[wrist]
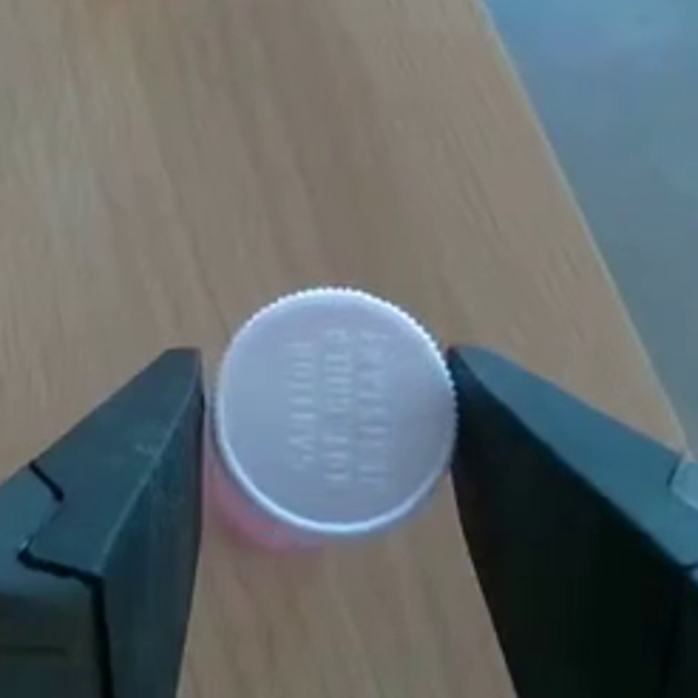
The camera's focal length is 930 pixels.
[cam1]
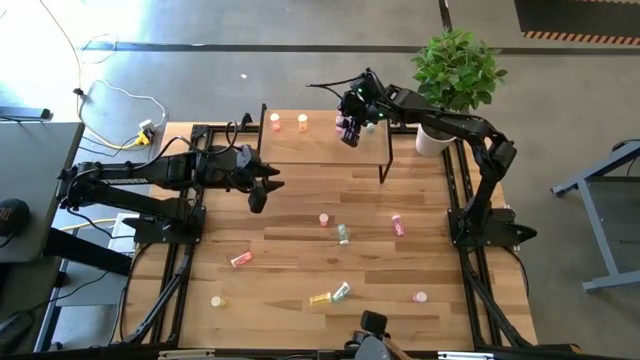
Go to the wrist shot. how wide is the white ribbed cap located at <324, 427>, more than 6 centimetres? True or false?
False.
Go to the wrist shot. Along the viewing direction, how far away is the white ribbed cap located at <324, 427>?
I'd say 9.4 centimetres.
